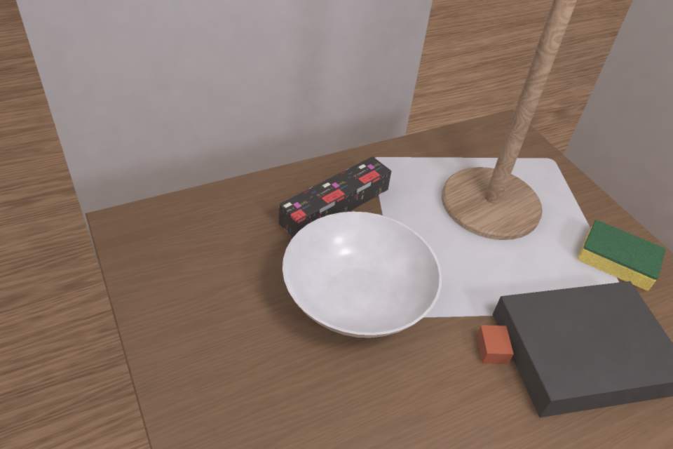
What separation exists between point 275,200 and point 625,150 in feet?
2.263

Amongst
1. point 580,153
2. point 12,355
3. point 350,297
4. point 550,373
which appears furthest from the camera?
point 12,355

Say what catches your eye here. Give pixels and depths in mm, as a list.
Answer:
- box (335, 195): 808 mm

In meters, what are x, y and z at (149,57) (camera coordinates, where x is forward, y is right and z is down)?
(1.023, -0.319, -0.286)

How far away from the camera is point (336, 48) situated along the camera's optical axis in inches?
46.63

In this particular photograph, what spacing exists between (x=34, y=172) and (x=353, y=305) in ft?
4.686

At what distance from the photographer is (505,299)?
705 mm

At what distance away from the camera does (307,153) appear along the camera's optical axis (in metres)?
1.345

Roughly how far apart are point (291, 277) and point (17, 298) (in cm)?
106.2

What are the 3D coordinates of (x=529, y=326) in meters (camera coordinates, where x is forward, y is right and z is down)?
(0.681, 0.220, 0.116)

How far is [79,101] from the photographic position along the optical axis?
102.1 cm

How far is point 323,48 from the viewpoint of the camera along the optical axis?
1170mm

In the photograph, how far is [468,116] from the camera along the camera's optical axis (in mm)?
2171

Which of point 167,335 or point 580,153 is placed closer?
point 167,335

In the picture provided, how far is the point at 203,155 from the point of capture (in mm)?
1218

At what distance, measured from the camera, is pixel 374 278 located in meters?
0.757

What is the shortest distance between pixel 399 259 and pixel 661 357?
31.4 centimetres

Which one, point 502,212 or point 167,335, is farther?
point 502,212
